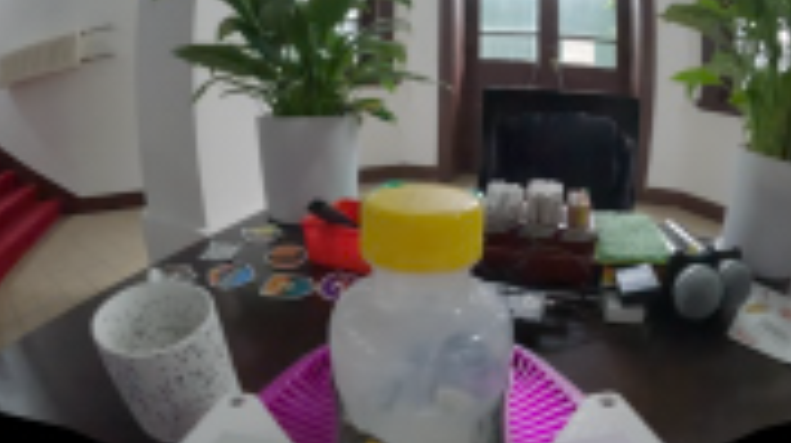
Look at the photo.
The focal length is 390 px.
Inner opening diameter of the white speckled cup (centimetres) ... 9
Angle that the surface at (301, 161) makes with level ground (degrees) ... 86
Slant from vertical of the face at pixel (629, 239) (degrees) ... 86
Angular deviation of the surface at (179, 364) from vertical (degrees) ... 0
